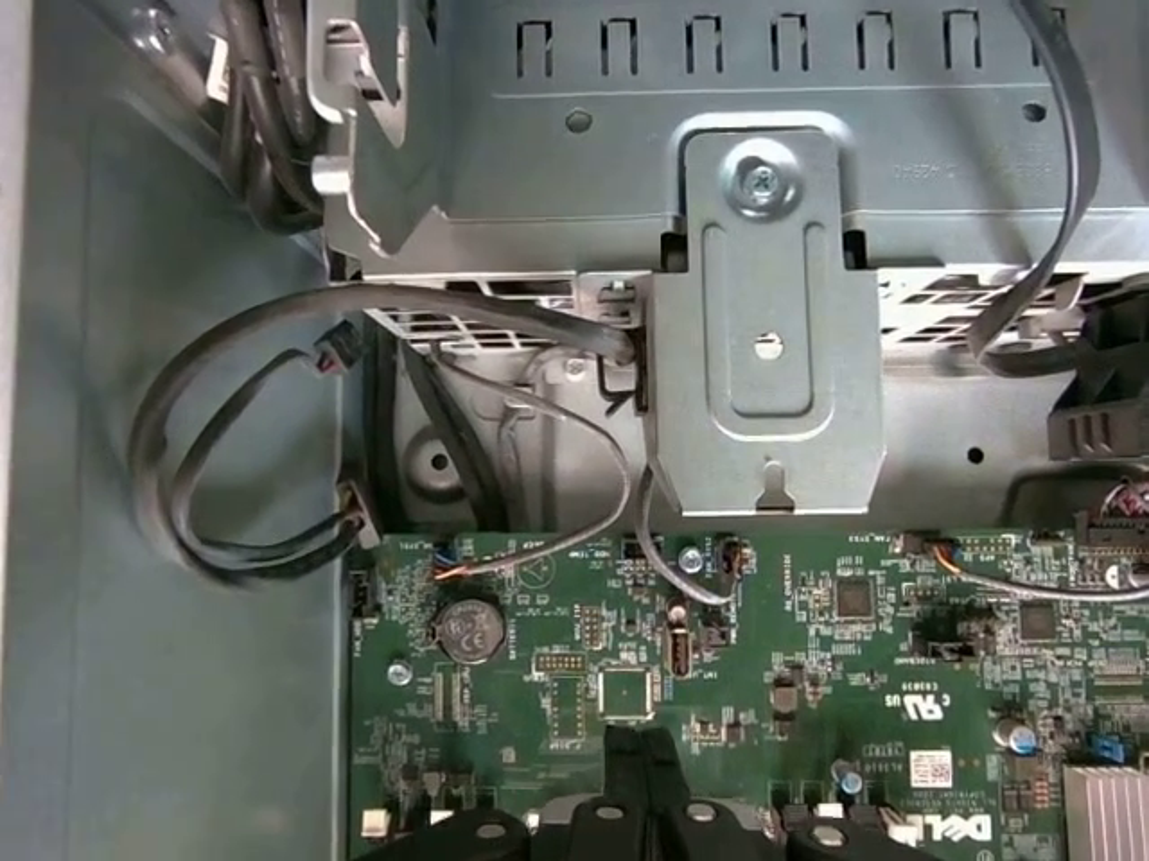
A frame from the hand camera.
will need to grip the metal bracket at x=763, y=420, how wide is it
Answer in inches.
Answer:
Around 1.9 in, I'd say.
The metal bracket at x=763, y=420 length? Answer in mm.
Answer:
Roughly 82 mm.
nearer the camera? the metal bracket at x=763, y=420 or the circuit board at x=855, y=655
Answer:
Looks like the metal bracket.
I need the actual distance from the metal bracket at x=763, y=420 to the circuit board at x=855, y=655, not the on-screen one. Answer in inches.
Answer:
Roughly 4.6 in.
